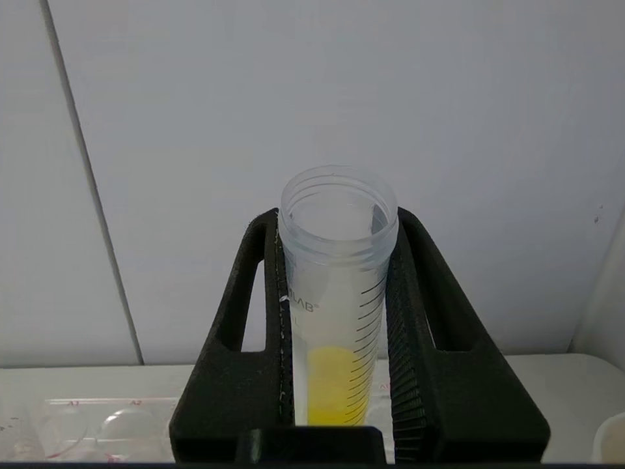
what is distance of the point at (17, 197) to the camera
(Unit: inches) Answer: 11.7 inches
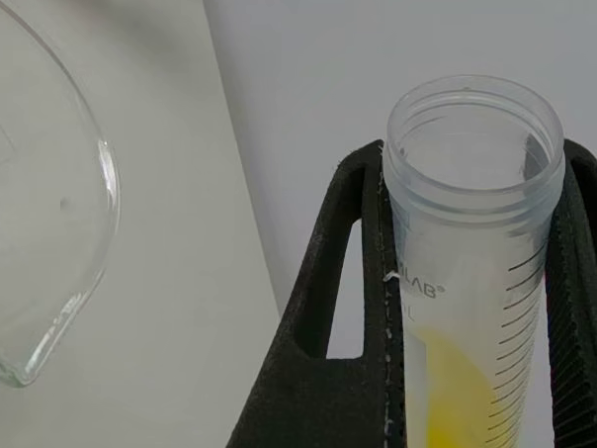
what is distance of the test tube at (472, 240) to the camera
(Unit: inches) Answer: 4.1 inches
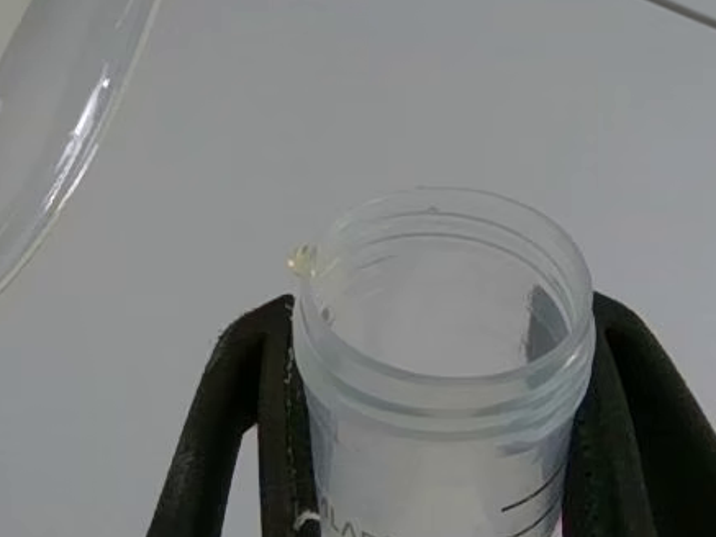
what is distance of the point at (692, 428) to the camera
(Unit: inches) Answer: 5.5 inches
